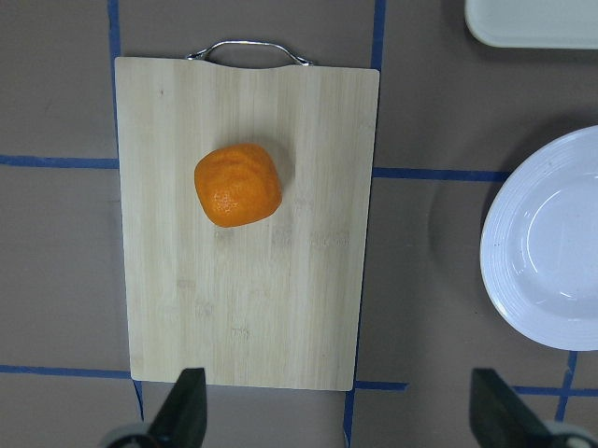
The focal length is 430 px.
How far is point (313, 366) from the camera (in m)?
0.467
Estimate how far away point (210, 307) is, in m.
0.451
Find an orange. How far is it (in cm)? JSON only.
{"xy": [238, 184], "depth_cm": 35.1}
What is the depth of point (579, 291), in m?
0.441
